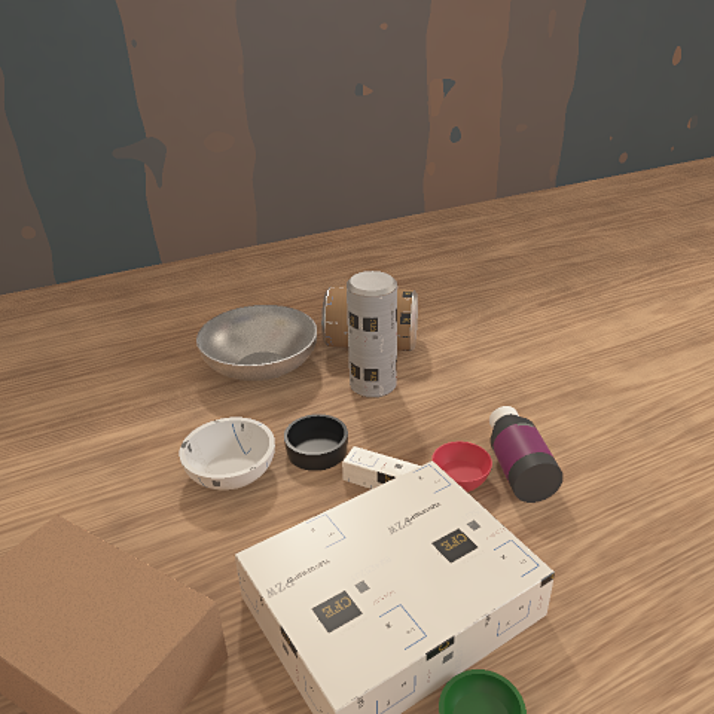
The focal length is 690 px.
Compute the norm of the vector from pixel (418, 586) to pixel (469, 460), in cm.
20
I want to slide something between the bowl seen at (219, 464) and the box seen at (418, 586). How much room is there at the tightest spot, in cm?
10
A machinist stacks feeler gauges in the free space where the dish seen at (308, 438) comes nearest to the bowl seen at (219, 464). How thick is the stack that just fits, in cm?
1
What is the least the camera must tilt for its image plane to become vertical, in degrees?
33
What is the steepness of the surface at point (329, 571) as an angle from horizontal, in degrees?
0
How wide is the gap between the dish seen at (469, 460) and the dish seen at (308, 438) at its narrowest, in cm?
9
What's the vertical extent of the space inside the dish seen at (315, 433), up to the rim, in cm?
2
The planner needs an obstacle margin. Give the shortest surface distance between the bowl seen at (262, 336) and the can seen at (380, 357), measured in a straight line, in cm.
4
